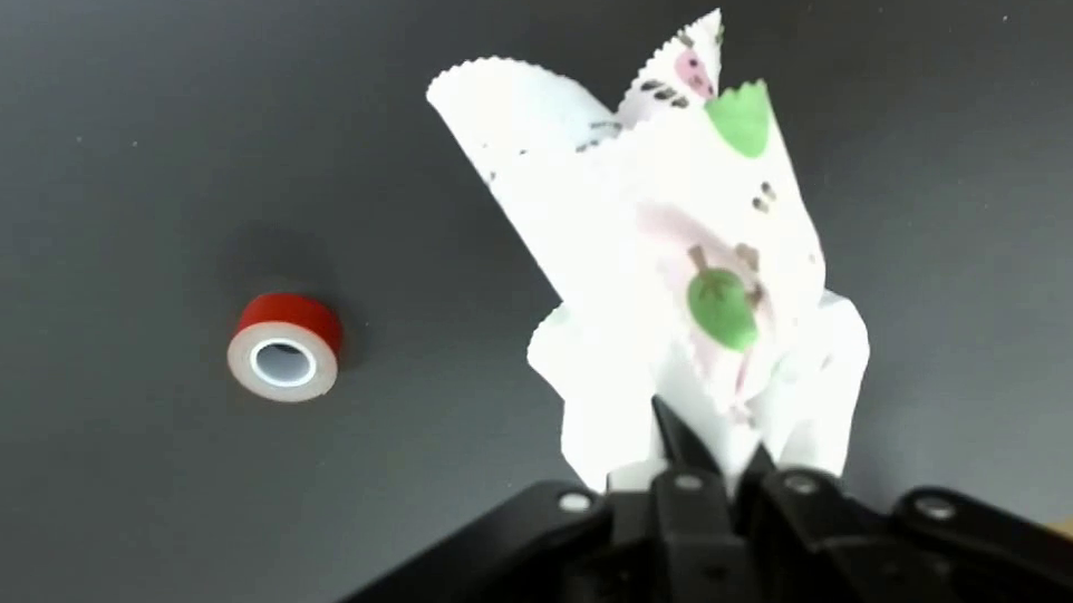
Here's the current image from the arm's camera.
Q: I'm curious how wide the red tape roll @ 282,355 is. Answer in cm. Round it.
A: Approximately 5 centimeters.
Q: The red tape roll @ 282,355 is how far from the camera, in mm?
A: I'd say 409 millimeters.
